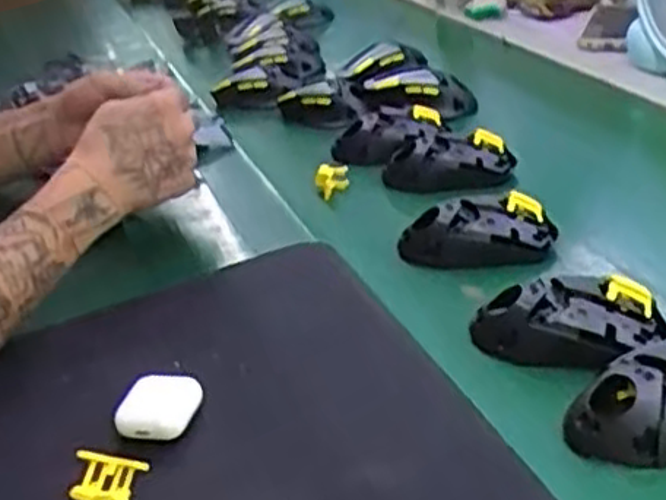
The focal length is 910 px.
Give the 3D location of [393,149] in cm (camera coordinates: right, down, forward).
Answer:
(5.9, -9.7, 87.6)

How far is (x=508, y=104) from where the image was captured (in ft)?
4.659

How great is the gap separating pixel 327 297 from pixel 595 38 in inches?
26.70

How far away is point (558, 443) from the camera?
505 millimetres

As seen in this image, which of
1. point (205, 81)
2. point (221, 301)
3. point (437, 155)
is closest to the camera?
point (221, 301)

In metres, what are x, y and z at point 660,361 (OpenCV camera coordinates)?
(0.182, 0.062, 0.505)

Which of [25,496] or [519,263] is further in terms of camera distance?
[519,263]

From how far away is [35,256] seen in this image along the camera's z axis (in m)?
0.656

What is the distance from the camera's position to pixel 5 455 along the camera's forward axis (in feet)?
1.783

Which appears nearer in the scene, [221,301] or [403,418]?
[403,418]

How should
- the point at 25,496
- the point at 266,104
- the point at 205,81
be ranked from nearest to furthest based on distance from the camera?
the point at 25,496, the point at 266,104, the point at 205,81

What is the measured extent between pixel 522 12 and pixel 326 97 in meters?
0.456

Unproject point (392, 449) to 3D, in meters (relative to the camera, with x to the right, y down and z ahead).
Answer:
(0.032, 0.109, 0.500)

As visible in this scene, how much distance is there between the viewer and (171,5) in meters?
1.633

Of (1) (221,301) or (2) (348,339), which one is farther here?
(1) (221,301)

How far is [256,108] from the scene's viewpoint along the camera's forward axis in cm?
106.2

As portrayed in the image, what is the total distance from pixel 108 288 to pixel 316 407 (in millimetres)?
242

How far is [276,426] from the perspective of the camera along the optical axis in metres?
0.533

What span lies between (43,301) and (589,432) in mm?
388

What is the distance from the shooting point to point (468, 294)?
669 millimetres

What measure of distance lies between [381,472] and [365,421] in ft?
0.136

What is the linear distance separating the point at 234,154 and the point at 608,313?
1.576 feet

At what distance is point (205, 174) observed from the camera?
927mm
